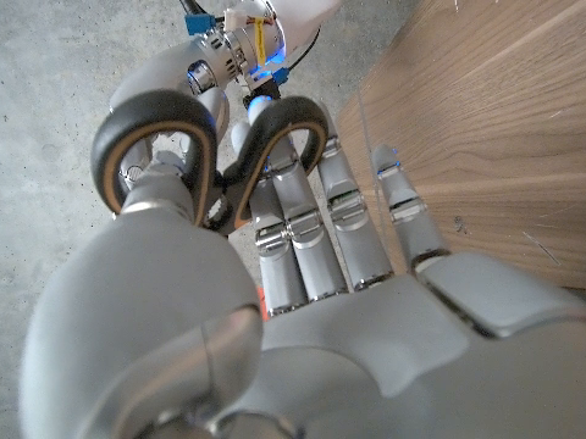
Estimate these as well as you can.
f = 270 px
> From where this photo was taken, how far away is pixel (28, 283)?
31.5 in
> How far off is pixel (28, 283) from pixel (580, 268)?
46.3 in
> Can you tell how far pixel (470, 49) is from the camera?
11.0 in
